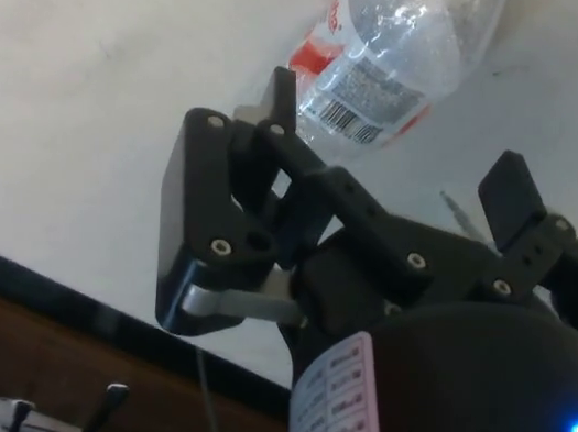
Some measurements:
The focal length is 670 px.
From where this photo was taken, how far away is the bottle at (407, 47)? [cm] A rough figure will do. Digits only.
26

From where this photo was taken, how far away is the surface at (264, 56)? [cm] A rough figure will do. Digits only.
36

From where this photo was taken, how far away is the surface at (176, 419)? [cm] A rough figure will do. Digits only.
109

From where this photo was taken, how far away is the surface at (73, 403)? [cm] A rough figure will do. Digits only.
109

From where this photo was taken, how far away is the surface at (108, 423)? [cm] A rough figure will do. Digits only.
117

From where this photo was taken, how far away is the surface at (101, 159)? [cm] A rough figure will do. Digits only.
46

